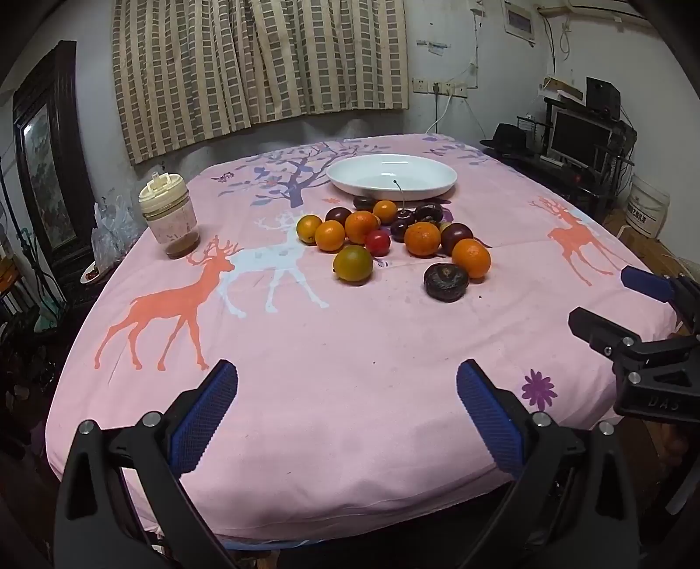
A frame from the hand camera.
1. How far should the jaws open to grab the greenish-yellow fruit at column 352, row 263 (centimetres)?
4.2
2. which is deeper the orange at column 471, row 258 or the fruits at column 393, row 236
fruits
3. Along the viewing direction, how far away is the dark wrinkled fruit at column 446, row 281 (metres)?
0.249
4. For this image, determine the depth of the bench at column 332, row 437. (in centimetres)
15.9
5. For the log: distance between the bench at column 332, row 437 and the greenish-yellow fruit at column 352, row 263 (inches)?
6.7
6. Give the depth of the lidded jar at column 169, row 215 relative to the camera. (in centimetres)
32.1
